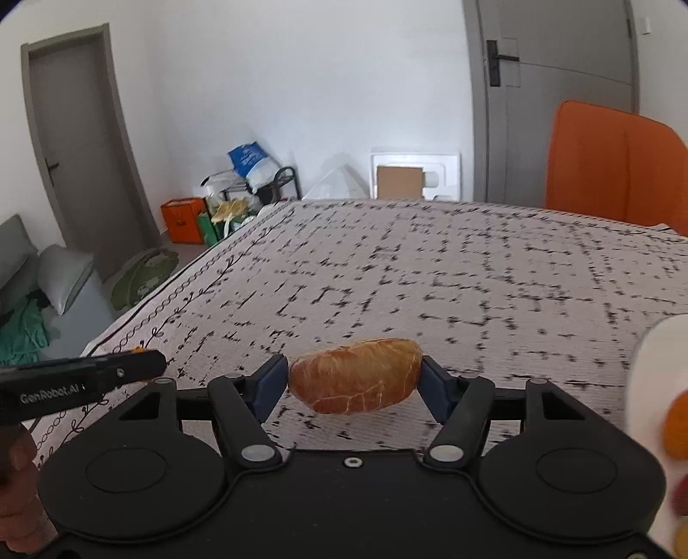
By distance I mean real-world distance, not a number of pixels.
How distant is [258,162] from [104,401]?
172.7 centimetres

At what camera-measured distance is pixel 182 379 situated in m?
0.205

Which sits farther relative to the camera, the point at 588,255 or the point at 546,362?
the point at 588,255

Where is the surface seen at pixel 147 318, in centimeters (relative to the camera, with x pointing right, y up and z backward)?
(-20.6, -3.4, -27.4)

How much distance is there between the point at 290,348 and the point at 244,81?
1.953 meters

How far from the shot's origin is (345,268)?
0.301m

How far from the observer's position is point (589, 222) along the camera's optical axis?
0.324 m

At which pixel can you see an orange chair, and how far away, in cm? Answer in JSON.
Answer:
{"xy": [615, 164], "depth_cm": 46.5}

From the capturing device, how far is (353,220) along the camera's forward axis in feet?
1.295

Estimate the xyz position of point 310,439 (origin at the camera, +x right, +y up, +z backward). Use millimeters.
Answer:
(-24, -86, -163)

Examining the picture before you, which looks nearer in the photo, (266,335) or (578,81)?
(266,335)

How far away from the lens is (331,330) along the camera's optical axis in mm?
230

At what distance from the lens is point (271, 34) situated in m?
1.353

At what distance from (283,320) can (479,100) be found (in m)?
1.473

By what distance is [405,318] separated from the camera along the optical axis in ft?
0.752

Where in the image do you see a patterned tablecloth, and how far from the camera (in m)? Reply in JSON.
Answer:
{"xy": [430, 267], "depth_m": 0.283}

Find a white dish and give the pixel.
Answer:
(658, 430)

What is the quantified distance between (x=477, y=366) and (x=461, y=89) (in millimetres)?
1498

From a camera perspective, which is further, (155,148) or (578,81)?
(155,148)

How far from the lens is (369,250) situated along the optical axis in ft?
1.065
